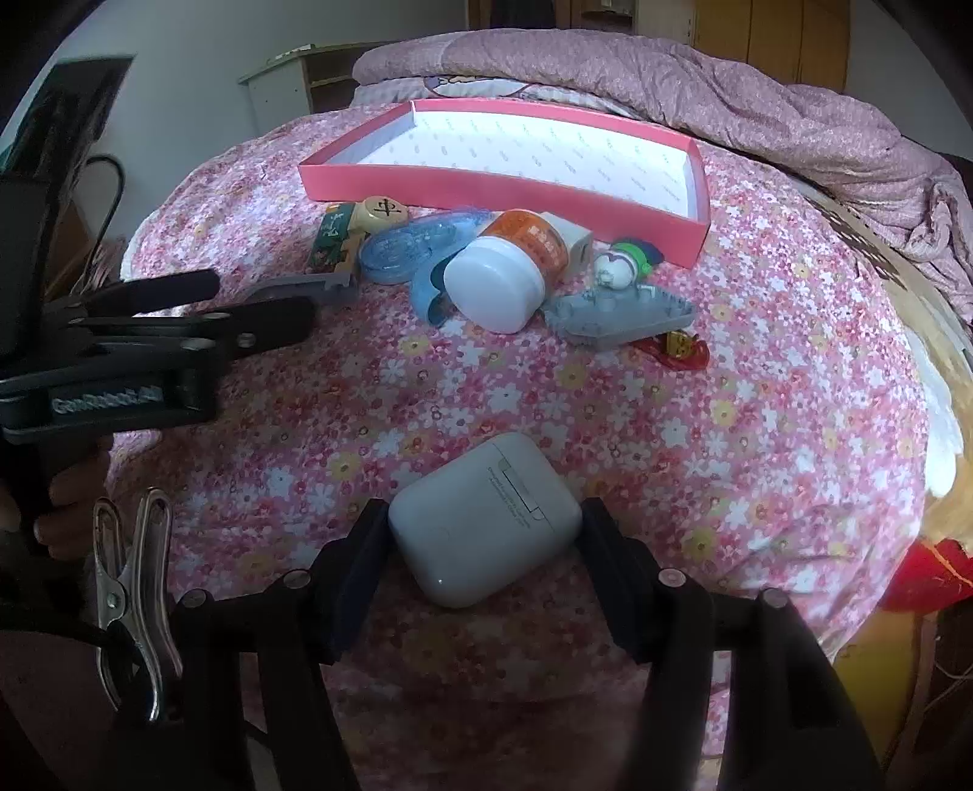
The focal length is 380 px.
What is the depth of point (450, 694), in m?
0.089
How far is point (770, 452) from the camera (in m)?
0.125
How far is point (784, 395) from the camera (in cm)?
13.8
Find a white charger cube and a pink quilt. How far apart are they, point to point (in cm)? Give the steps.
White charger cube: pixel (491, 515), depth ≈ 10.3 cm
Pink quilt: pixel (775, 465), depth ≈ 12.2 cm
Gap across the image ≈ 12.0 cm
Depth gap = 12.2 - 10.3 = 1.9 cm
Straight-line distance = sqrt(gap across the image^2 + depth gap^2) = sqrt(12.0^2 + 1.9^2) = 12.1 cm
